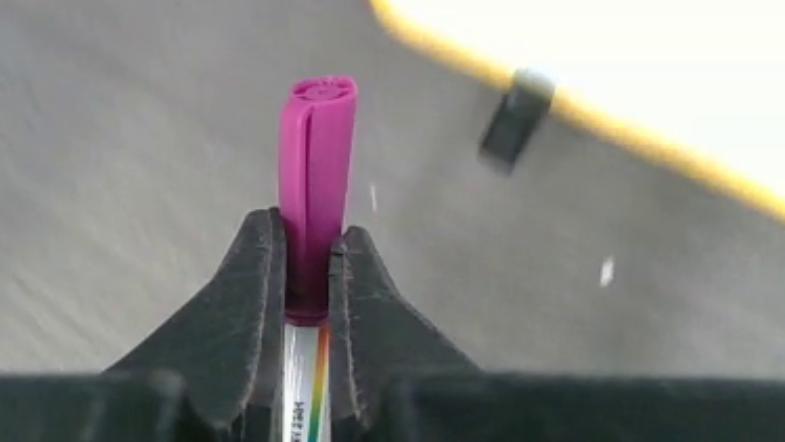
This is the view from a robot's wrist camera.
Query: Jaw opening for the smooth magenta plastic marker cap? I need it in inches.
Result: 0.4 inches
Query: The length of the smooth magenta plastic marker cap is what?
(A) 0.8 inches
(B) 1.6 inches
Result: (B)
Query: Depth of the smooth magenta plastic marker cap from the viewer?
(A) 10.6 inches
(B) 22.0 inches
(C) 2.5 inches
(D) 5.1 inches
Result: (D)
